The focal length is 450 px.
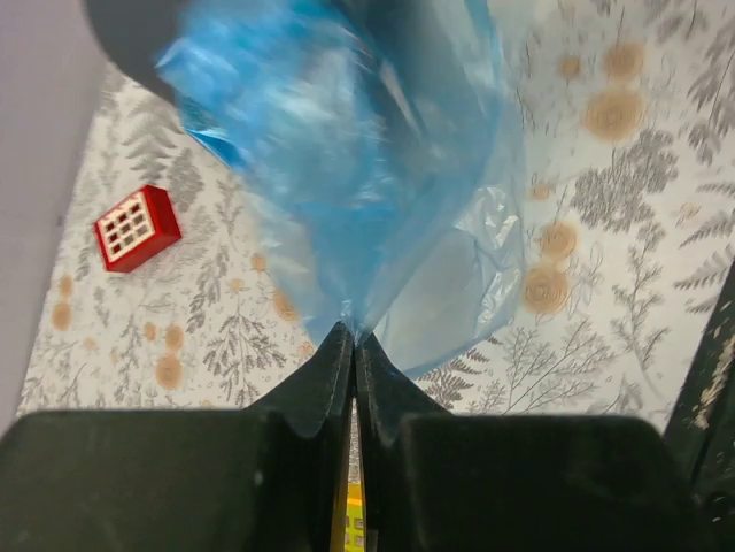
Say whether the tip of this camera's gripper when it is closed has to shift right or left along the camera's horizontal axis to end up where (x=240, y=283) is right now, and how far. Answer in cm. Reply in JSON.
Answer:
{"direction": "left", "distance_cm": 12.5}

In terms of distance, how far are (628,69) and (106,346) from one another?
62.0 centimetres

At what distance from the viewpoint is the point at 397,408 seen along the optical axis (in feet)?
0.26

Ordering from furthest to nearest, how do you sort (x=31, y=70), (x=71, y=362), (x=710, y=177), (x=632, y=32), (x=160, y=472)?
1. (x=71, y=362)
2. (x=31, y=70)
3. (x=632, y=32)
4. (x=710, y=177)
5. (x=160, y=472)

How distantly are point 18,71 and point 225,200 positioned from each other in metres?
0.29

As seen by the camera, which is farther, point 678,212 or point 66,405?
point 66,405

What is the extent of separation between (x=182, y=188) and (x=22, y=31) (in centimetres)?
24.8

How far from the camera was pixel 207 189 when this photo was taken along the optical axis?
507 mm

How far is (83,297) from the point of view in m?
0.58

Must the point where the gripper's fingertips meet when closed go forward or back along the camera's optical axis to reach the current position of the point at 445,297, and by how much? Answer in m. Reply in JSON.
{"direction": "forward", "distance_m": 0.242}

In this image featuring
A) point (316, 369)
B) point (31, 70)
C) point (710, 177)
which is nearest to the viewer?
point (316, 369)

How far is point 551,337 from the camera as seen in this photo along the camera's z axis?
361 millimetres

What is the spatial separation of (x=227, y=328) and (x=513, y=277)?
29.8 cm

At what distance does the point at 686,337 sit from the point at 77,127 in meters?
0.71

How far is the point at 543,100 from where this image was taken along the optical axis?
14.60 inches

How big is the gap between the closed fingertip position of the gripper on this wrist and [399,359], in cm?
26.4

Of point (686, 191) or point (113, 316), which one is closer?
point (686, 191)

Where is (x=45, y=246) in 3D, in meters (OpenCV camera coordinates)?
(-0.421, -0.045, 0.598)

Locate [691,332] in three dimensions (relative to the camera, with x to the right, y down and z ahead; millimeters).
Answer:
(243, 38, 324)

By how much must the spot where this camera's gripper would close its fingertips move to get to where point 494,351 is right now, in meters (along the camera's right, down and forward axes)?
(0.115, 0.042, 0.228)

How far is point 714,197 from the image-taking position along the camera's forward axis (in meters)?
0.32

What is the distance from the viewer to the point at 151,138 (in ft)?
1.79

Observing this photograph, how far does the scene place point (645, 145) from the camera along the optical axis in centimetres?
34.1

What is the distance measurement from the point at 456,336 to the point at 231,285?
0.25 metres

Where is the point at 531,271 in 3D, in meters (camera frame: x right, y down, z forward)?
(0.142, -0.007, 0.369)

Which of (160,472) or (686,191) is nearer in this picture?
(160,472)

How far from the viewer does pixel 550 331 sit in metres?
0.36
